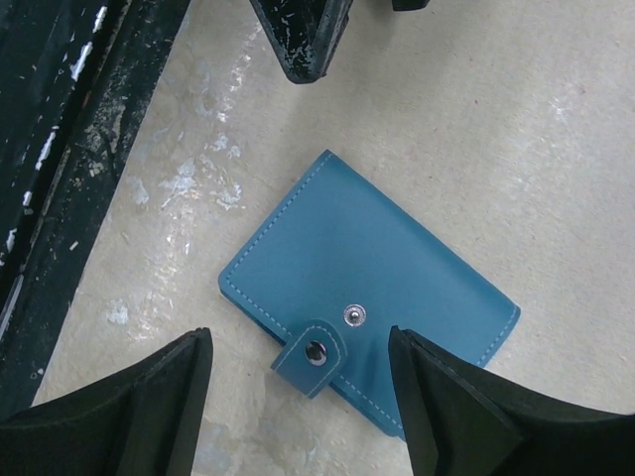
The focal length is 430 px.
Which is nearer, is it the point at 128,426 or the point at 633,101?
the point at 128,426

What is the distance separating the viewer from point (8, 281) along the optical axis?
204 millimetres

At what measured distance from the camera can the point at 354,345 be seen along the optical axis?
0.17 meters

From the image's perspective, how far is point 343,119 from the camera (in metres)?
0.20

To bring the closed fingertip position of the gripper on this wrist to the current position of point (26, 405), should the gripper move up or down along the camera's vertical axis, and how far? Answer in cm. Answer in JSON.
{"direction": "down", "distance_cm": 4.8}

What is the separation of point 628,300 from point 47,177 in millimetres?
276

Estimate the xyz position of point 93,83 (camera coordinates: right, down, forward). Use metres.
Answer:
(-0.114, -0.078, 0.215)

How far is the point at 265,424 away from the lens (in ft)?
0.64

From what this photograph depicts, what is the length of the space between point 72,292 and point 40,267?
0.02 meters

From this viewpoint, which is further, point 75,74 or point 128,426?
point 75,74

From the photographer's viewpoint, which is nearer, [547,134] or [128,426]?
[128,426]

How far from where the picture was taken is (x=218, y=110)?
0.20 metres

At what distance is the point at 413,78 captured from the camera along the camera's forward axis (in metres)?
0.20

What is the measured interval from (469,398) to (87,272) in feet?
0.60

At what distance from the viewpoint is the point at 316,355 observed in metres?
0.16

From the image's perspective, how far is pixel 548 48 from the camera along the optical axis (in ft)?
0.65

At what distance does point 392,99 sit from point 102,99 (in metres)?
0.15

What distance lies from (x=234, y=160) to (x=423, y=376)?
0.13 m

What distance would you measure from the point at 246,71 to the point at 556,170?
0.488 ft

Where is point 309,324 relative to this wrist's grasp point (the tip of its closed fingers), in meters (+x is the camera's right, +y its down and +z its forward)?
(0.003, -0.004, 0.021)

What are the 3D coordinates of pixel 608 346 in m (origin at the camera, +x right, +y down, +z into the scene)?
(0.130, 0.048, 0.193)

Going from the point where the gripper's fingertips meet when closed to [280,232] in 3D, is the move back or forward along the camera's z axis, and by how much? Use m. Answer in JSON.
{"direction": "forward", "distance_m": 0.028}

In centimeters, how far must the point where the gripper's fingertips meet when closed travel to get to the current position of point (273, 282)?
3.5

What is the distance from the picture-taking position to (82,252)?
217 millimetres

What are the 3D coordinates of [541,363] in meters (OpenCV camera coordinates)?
(0.100, 0.056, 0.193)

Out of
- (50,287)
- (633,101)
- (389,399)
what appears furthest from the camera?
(50,287)

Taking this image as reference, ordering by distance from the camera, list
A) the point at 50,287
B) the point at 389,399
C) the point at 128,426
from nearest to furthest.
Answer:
the point at 128,426
the point at 389,399
the point at 50,287
